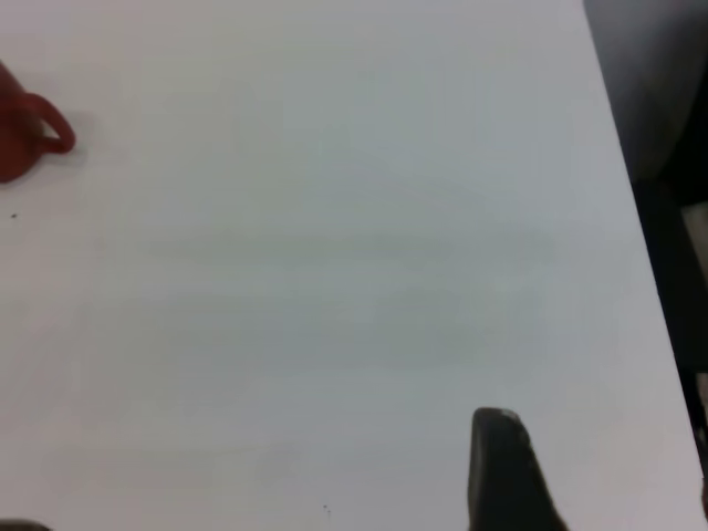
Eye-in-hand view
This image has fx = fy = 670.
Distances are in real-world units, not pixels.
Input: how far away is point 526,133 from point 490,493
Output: 557mm
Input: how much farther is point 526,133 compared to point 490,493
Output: 516mm
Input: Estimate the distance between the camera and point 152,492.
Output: 461mm
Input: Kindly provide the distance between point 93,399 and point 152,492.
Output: 84mm
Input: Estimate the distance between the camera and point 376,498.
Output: 458mm
